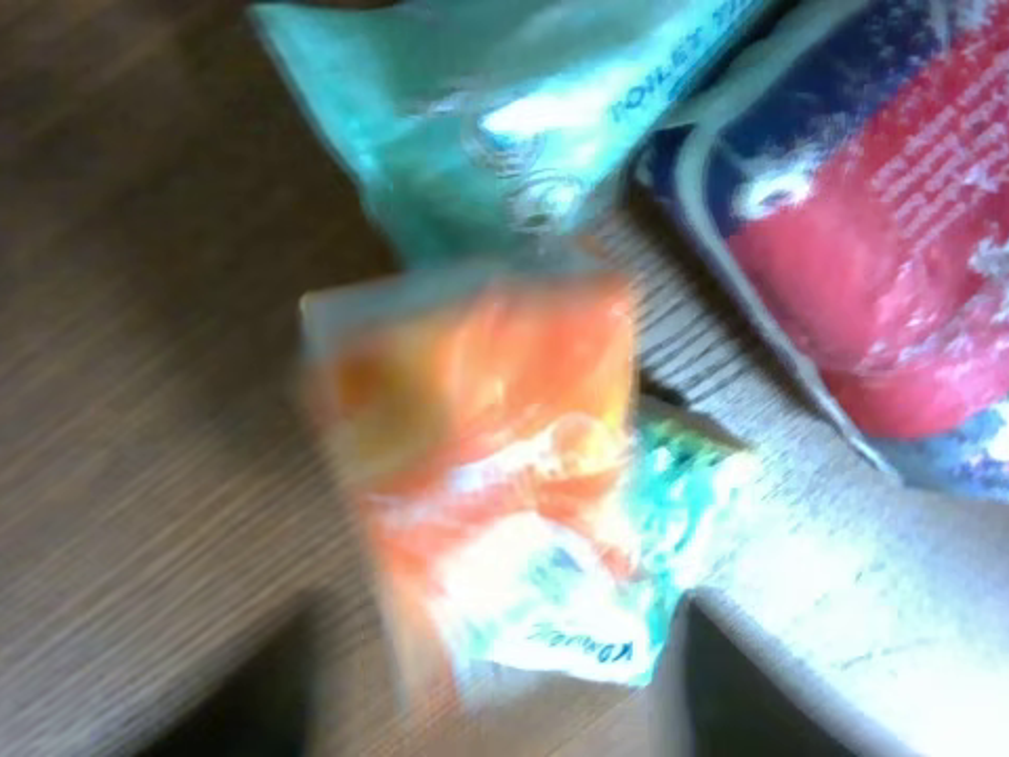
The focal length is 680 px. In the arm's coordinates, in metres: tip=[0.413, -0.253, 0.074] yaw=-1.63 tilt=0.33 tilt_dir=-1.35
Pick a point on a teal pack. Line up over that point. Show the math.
Teal pack: at (516, 106)
Spot straight below the gripper: (388, 414)
Offset right in the picture ≈ 0.019 m
Offset up in the picture ≈ 0.069 m
Picture right, in the arm's axes = (cos(yaw), sin(yaw)) = (cos(-1.63), sin(-1.63)) = (-0.059, -0.998)
Picture up, in the arm's axes = (-sin(yaw), cos(yaw)) = (0.998, -0.059)
Move = offset right · picture right + offset up · picture up = 0.019 · (-0.059, -0.998) + 0.069 · (0.998, -0.059) = (0.068, -0.023) m
Target = tip + move = (0.413, -0.253) + (0.068, -0.023) = (0.481, -0.276) m
Length of the move = √(0.068² + (-0.023)²) = 0.072 m
Lined up already (within 0.02 m)? 0.072 ≥ 0.02, so no
